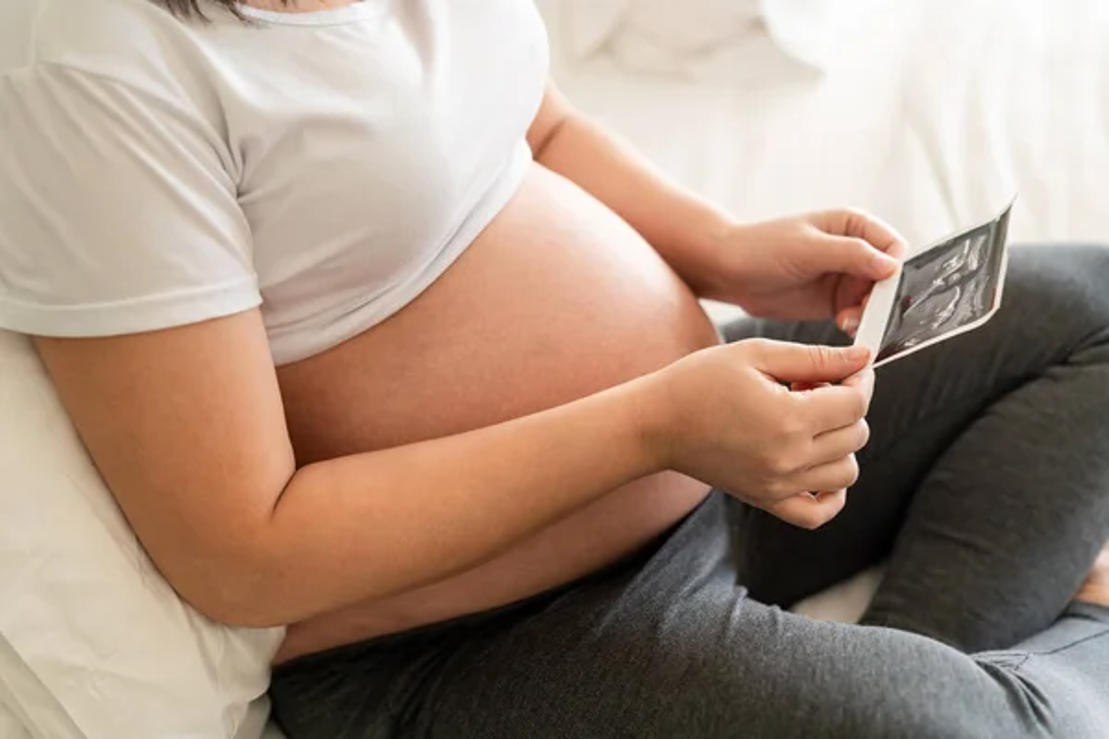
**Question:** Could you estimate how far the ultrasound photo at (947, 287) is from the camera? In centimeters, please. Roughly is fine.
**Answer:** It's roughly 81 centimeters from the lens.

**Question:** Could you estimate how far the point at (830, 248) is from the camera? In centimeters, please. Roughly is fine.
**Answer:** It's roughly 87 centimeters from the lens.

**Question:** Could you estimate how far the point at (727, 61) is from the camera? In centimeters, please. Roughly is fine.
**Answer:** It's roughly 117 centimeters from the lens.

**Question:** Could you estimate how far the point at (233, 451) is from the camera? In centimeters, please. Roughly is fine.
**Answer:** It's roughly 70 centimeters from the lens.

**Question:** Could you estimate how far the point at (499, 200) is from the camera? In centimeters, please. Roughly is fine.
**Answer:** It's roughly 81 centimeters from the lens.

